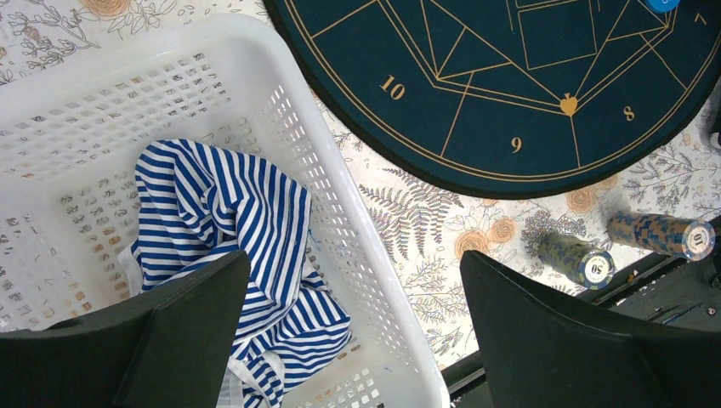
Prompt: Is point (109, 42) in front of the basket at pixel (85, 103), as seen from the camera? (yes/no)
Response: No

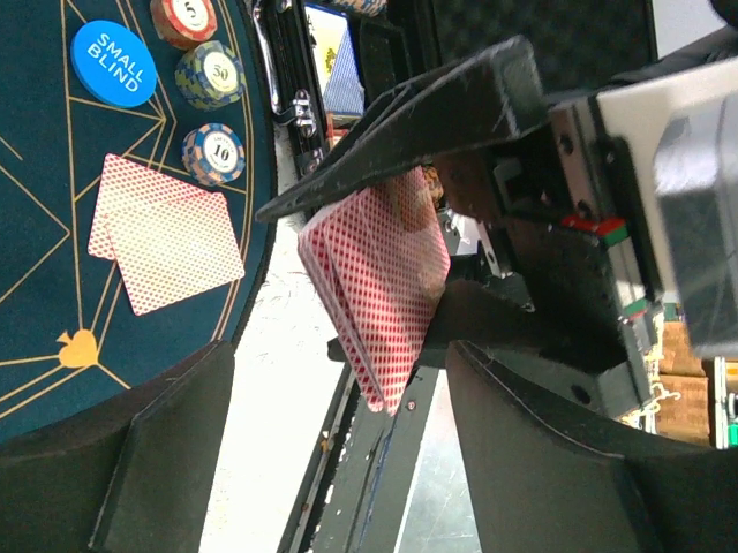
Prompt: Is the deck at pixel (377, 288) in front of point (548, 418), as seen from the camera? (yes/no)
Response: No

